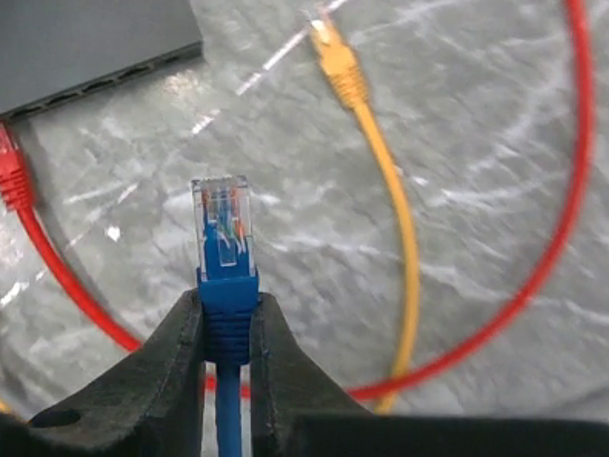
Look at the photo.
The distance from the camera to the spot at x=59, y=353 is 0.244 m.
From the camera, the spot at x=539, y=340 is more distant than the spot at x=237, y=382 by 0.142 m.
A straight line from the spot at x=409, y=288 to the spot at x=59, y=353 would be 0.150 m long.
The estimated depth of the spot at x=589, y=406 from the camera is 0.287 m.
Relative to the camera, the spot at x=409, y=288 sits at a depth of 0.262 m.
The spot at x=240, y=80 lies at roughly 0.246 m from the camera.
